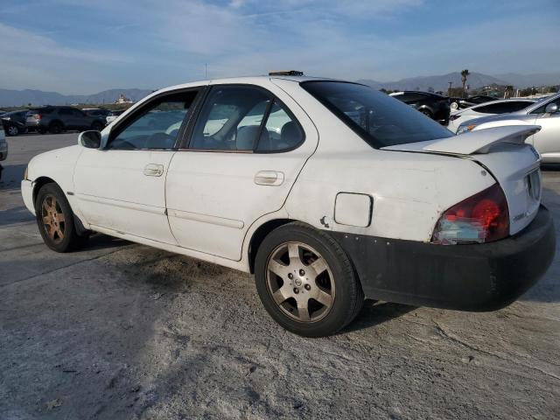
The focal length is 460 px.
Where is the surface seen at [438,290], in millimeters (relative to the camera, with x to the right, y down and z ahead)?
(809, 408, 2342)

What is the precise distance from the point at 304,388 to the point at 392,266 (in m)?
0.77

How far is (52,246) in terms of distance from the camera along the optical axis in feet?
15.0

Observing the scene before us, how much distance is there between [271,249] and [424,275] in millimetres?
941

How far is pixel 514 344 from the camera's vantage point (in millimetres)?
2699

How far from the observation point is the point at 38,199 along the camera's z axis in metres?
4.62

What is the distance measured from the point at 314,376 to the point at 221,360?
54 cm

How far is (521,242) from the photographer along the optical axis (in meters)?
2.35

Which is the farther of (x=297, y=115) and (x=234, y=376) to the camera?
(x=297, y=115)

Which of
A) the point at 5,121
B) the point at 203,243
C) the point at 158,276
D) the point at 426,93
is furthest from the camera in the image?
the point at 5,121

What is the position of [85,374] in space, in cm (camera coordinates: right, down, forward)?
(-105, 89, 248)

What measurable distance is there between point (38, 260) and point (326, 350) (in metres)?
3.06

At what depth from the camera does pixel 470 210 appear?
2223mm

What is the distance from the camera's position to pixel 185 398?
2275 mm

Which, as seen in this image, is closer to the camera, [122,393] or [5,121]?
[122,393]

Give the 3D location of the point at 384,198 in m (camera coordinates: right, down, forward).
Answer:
(0.54, -0.06, 2.37)

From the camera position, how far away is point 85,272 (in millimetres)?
4004

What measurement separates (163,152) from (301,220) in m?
1.42

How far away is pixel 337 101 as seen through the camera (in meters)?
3.01

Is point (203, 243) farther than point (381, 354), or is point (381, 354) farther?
point (203, 243)

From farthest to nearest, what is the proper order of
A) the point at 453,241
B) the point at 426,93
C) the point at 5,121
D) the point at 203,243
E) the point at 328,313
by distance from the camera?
the point at 5,121
the point at 426,93
the point at 203,243
the point at 328,313
the point at 453,241

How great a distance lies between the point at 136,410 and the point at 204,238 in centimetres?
132

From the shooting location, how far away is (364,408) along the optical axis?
7.13 ft
